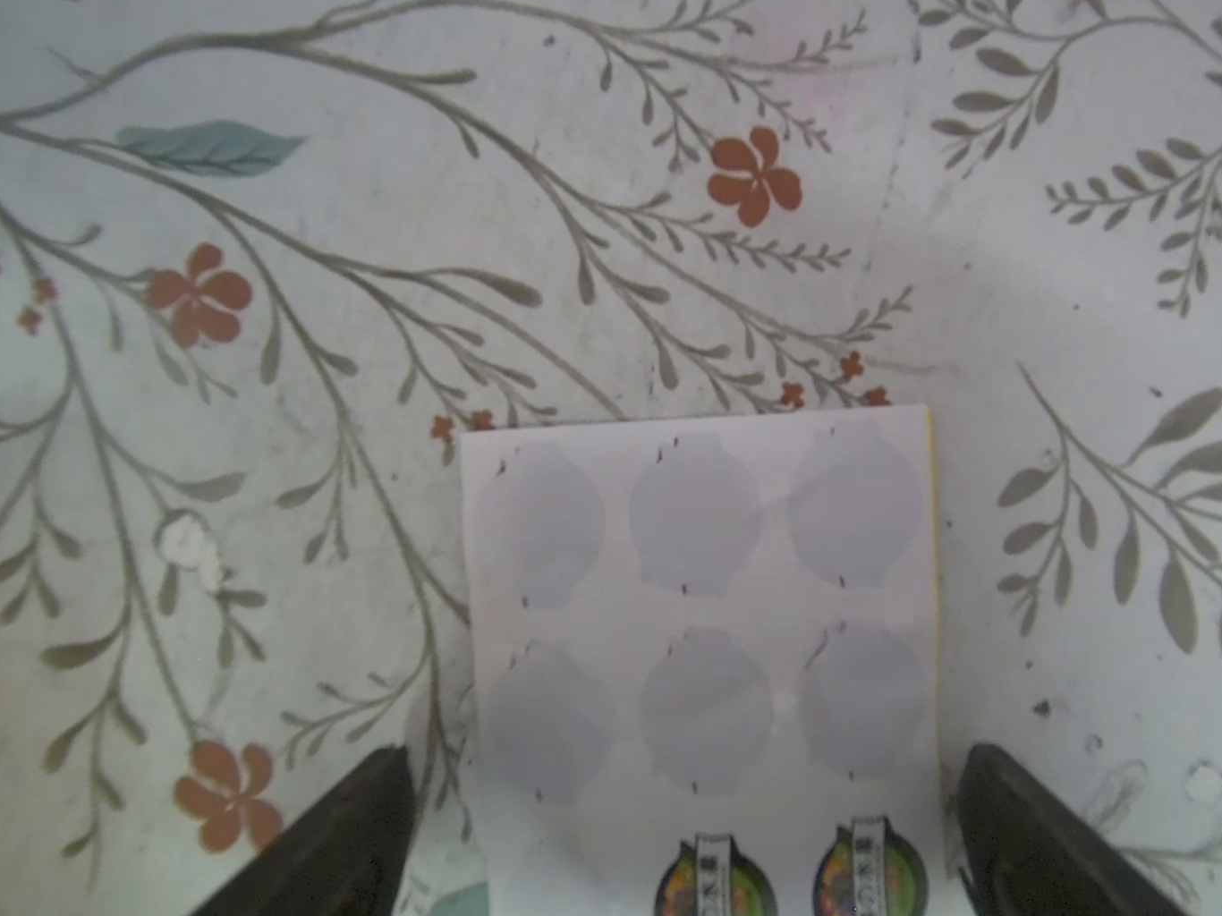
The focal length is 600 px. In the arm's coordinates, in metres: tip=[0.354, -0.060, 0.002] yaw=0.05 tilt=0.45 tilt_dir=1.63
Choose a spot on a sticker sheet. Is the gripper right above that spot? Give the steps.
Sticker sheet: pixel (700, 613)
Spot straight below the gripper: (700, 775)
Error right in the picture ≈ -0.001 m
Error up in the picture ≈ 0.025 m
Picture right, in the arm's axes = (cos(yaw), sin(yaw)) = (cos(0.05), sin(0.05)) = (0.999, 0.050)
Picture up, in the arm's axes = (-sin(yaw), cos(yaw)) = (-0.050, 0.999)
Move = error right × picture right + error up × picture up = -0.001 × (0.999, 0.050) + 0.025 × (-0.050, 0.999) = (-0.002, 0.025) m
Goal = tip + move = (0.354, -0.060) + (-0.002, 0.025) = (0.352, -0.035) m
Distance to move = √((-0.002)² + 0.025²) = 0.025 m
Lined up (within 0.02 m)? 0.025 ≥ 0.02, so no
